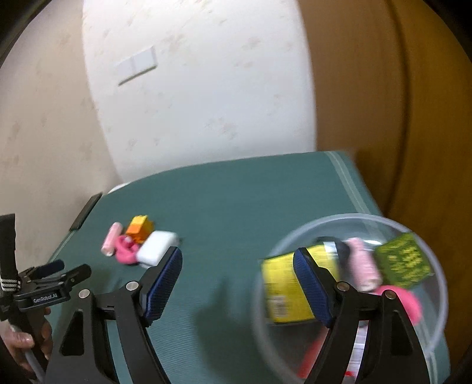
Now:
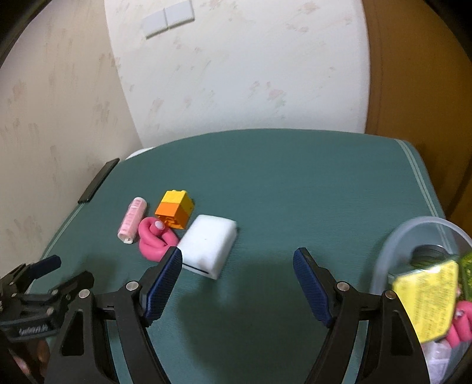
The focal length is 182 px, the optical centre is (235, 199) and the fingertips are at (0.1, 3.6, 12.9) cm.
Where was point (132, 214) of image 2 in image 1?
[112, 234]
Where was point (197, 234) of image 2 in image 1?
[150, 243]
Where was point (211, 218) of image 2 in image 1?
[160, 232]
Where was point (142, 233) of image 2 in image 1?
[118, 247]
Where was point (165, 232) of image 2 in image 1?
[133, 245]
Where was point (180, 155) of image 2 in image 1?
[147, 189]
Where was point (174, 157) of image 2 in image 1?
[142, 191]
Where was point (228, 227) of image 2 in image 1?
[170, 237]
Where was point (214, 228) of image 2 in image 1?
[161, 239]
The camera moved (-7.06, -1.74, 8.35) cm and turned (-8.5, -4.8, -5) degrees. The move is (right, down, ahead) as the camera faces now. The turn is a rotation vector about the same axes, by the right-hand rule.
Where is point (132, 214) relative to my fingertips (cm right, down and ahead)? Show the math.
In image 1: (112, 234)
Lens distortion: too large to triangulate
Estimated depth ≈ 22.7 cm
Right of the camera ≈ -14.6 cm
Down from the camera ≈ 2.2 cm
From the fingertips = (right, down, depth) - fingertips = (-14.6, 2.2, 22.7) - (0.1, 3.6, 12.9) = (-14.7, -1.4, 9.8) cm
Between the fingers? no
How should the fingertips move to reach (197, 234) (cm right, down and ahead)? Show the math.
In image 1: (150, 243)
Lens distortion: too large to triangulate
Estimated depth ≈ 17.7 cm
Right of the camera ≈ -3.9 cm
Down from the camera ≈ 3.6 cm
From the fingertips = (right, down, depth) - fingertips = (-3.9, 3.6, 17.7) - (0.1, 3.6, 12.9) = (-4.0, 0.0, 4.8) cm
Between the fingers? no
